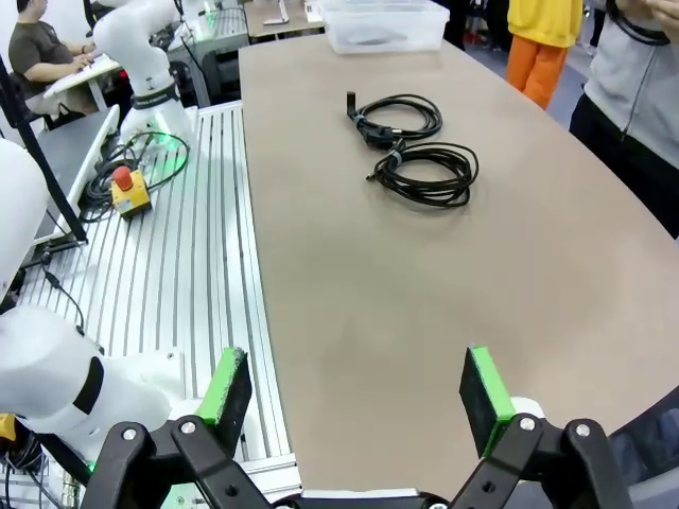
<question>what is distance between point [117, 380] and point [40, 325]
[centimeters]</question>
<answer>Around 12.2 cm.</answer>
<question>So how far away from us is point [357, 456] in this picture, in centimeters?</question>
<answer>Around 29.5 cm.</answer>
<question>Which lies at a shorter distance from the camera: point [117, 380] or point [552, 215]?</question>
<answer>Point [117, 380].</answer>
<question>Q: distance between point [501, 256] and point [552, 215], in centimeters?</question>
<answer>Around 12.2 cm.</answer>
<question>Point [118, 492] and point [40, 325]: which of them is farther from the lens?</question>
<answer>Point [40, 325].</answer>
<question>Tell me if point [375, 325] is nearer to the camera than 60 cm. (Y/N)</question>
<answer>Y.</answer>
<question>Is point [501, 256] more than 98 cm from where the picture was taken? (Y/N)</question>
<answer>N.</answer>
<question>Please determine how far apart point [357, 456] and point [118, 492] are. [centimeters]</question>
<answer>Around 26.3 cm.</answer>
